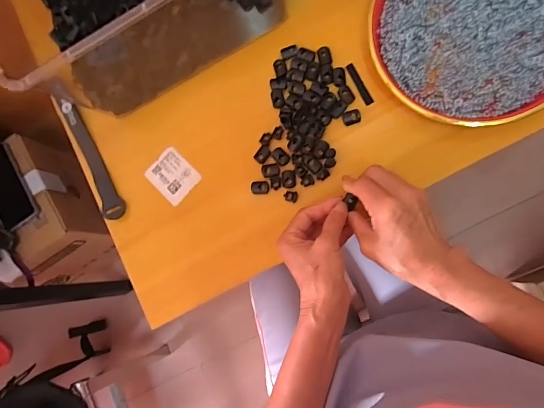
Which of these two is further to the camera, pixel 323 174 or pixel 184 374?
pixel 184 374

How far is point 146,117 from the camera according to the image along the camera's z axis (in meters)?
0.487

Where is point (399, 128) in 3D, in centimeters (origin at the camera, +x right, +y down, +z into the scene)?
(14.3, -8.3, 42.7)

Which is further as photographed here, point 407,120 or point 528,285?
point 528,285

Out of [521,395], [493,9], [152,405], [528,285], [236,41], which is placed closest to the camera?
[521,395]

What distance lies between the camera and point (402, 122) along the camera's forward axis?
16.78 inches

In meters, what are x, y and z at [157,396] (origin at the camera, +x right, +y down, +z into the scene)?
(-0.291, 0.494, 0.963)

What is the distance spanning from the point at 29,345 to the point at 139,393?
1.100ft

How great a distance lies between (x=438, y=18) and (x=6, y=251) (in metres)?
0.811

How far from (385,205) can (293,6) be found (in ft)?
0.931

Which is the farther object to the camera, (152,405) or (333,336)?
(152,405)

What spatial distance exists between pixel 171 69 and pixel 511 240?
78.5cm

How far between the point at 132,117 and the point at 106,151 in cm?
5.5

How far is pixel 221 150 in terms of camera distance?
46.4 centimetres

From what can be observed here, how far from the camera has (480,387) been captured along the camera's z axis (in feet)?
0.903

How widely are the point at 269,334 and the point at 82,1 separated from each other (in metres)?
0.473

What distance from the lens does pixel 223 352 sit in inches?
38.54

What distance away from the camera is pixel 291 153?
1.452 feet

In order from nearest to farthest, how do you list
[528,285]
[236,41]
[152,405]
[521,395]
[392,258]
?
[521,395], [392,258], [236,41], [528,285], [152,405]

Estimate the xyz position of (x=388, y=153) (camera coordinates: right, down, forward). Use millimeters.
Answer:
(131, -56, 426)

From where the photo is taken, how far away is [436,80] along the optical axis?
0.416 meters

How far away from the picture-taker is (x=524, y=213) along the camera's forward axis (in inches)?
32.91

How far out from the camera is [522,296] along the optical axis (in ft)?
1.031
